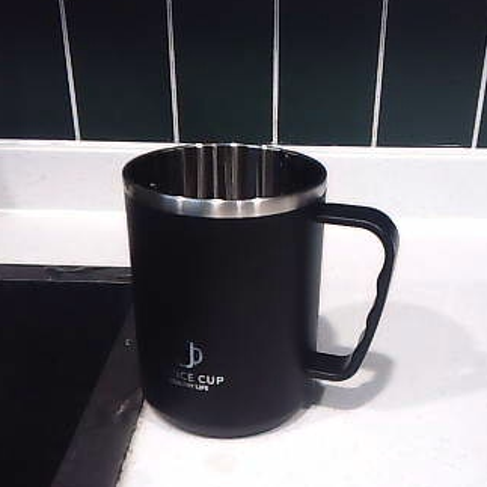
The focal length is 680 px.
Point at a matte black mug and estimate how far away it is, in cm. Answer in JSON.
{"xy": [223, 293], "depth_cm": 26.2}
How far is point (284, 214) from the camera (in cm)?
25.4
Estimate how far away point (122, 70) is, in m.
0.514
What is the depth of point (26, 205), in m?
0.552
